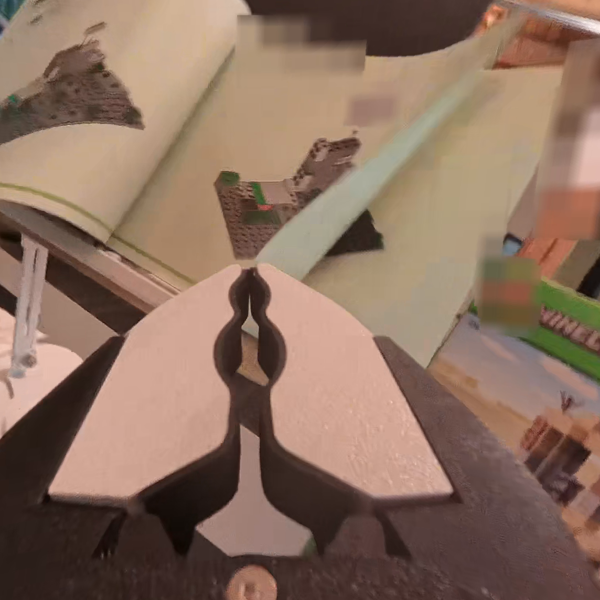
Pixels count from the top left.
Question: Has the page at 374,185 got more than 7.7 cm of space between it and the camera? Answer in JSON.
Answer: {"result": true}

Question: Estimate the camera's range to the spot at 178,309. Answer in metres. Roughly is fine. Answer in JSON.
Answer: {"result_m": 0.10}

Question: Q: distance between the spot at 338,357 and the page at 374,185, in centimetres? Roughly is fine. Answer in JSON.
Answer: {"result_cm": 9}

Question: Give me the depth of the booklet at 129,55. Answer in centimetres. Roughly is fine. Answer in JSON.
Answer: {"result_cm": 22}

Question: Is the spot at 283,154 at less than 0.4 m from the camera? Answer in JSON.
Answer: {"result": true}

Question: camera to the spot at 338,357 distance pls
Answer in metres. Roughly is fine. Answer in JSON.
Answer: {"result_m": 0.09}

